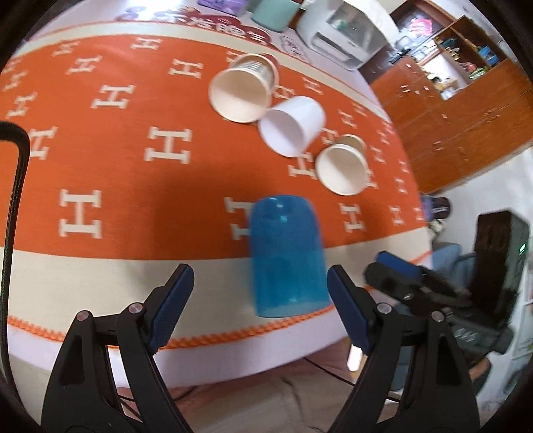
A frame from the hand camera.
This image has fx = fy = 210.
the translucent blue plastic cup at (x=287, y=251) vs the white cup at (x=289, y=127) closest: the translucent blue plastic cup
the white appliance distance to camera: 44cm
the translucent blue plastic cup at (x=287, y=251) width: 6cm
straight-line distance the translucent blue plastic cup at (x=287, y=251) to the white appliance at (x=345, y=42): 67cm
